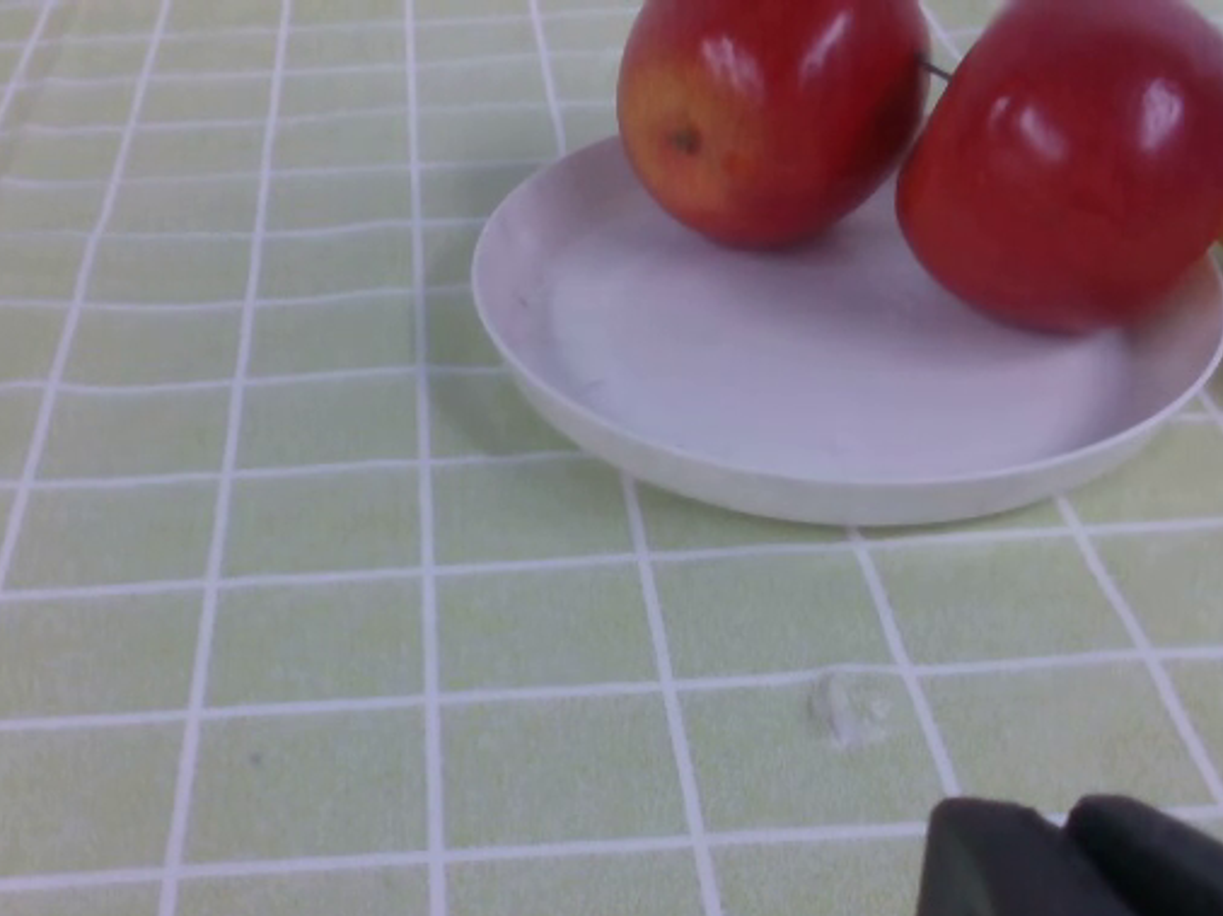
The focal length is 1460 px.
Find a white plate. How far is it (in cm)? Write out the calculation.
Pixel: (731, 361)
Opposite edges: (472, 294), (1189, 400)
Span in the image = √((1189 − 472)² + (400 − 294)²) = 725 px
Physical span ≈ 16.9 cm
Depth = focal length × physical span ÷ span in the image = 1460 × 16.9 ÷ 725 = 34.0 cm
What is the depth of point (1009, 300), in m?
0.36
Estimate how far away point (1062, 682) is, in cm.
29.0
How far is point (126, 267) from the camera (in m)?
0.43
